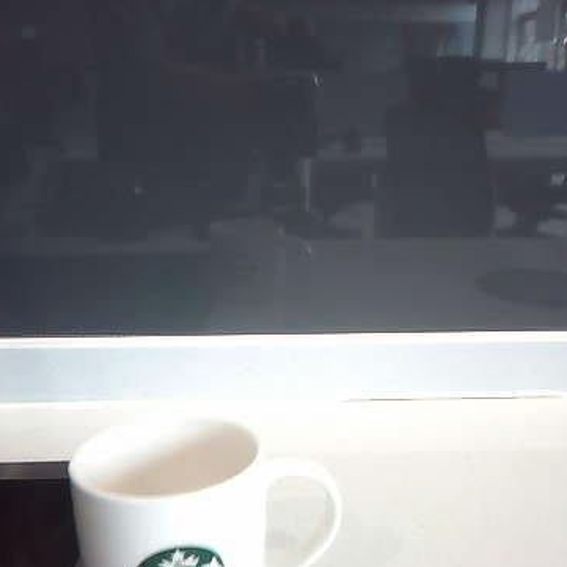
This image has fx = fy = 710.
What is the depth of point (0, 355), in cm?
57.6
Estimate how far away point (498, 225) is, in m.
0.58
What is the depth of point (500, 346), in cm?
60.2
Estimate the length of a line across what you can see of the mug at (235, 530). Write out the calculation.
True size ≈ 12.1 cm
Edges: (80, 556), (339, 514)
Size in the image = √((339 - 80)² + (556 - 514)²) = 262 px
